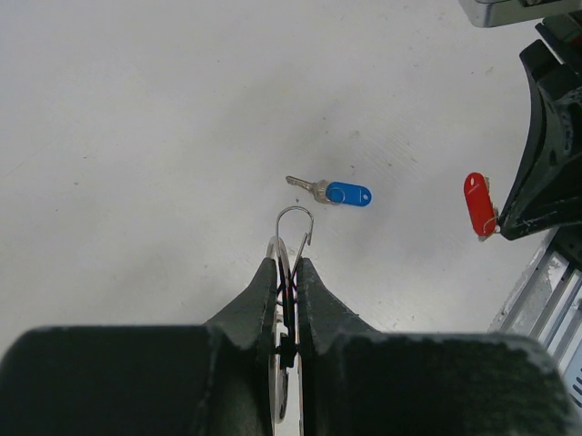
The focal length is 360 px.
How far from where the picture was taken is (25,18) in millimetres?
367

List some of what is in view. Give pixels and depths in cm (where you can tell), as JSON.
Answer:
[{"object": "red key", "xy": [477, 204], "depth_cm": 24.3}, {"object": "blue key", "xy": [348, 193], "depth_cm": 36.6}, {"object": "keyring", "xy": [296, 222]}]

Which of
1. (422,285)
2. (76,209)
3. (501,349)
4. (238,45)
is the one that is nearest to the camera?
(501,349)

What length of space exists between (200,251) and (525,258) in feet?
1.131

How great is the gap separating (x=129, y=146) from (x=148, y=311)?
0.527ft

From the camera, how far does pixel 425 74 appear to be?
0.428 metres

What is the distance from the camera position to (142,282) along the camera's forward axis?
0.319m

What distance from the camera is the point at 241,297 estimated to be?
0.326ft

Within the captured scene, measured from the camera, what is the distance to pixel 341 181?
0.375 meters

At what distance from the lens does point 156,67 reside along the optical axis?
0.376 metres

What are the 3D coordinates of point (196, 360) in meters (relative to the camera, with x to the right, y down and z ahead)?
(-0.009, 0.013, 0.032)

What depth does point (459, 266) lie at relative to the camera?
1.217 feet

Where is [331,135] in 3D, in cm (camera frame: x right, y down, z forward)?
(4.3, -9.3, 38.7)

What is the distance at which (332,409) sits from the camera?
3.7cm

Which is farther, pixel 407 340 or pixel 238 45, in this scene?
pixel 238 45

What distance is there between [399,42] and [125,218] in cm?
37.5

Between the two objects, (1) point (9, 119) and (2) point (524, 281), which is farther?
(2) point (524, 281)

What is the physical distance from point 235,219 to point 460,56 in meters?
0.350
